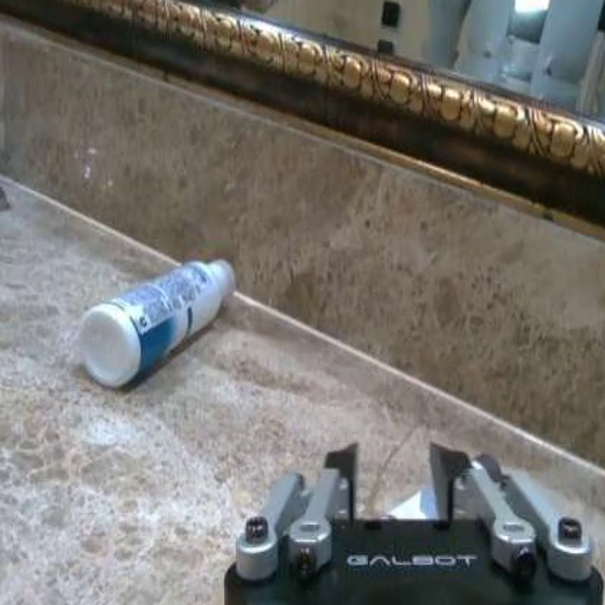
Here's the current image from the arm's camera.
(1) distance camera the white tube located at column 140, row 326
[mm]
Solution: 278 millimeters.
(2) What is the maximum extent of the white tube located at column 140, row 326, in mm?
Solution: 125 millimeters.
